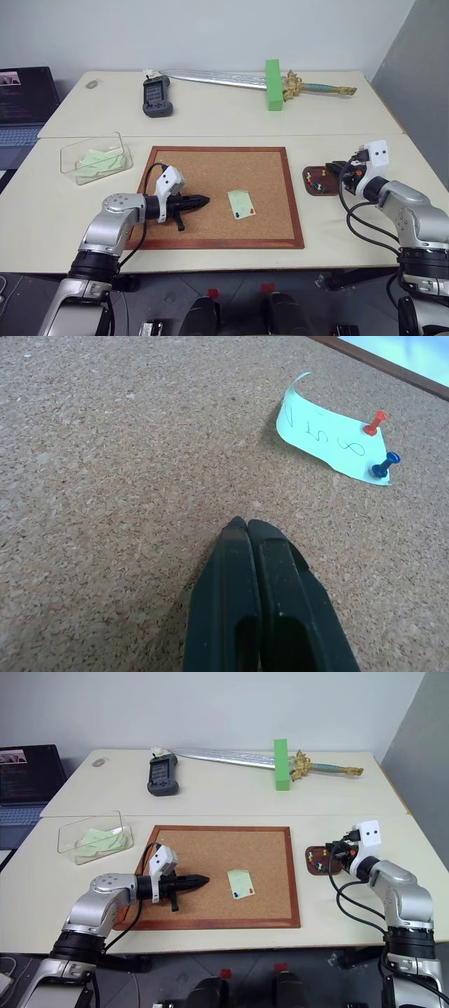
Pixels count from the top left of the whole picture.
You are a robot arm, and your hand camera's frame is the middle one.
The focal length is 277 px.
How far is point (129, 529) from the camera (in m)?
0.100
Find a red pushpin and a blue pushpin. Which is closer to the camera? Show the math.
Red pushpin: pixel (376, 421), depth ~ 15.6 cm
Blue pushpin: pixel (386, 463), depth ~ 13.5 cm
Compare the depths: 13.5 < 15.6
Closer to the camera: blue pushpin
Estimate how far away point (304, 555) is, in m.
0.109
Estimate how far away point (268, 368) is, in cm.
18.3
